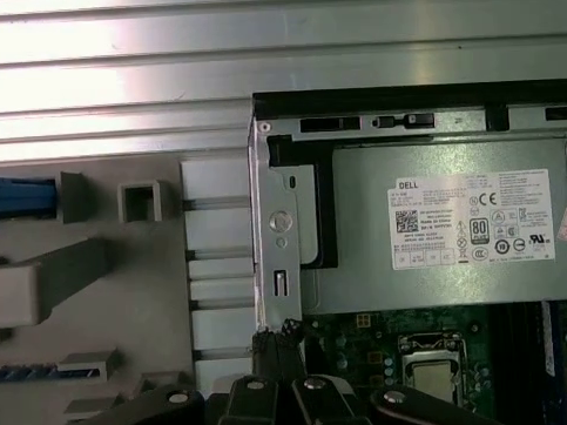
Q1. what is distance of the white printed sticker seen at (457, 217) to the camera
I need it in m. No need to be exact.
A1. The z-distance from the camera to the white printed sticker seen at (457, 217) is 0.21 m.

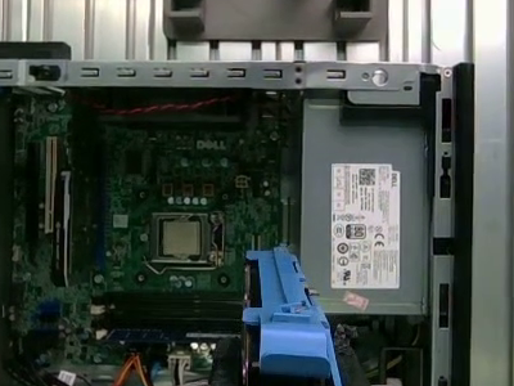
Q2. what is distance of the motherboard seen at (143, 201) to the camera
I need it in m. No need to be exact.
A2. The z-distance from the camera to the motherboard seen at (143, 201) is 0.46 m.

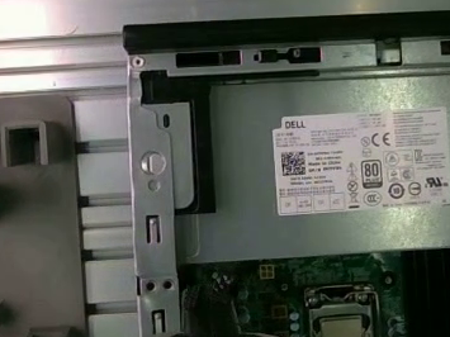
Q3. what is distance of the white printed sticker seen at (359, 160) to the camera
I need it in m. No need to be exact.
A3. The z-distance from the camera to the white printed sticker seen at (359, 160) is 0.22 m.

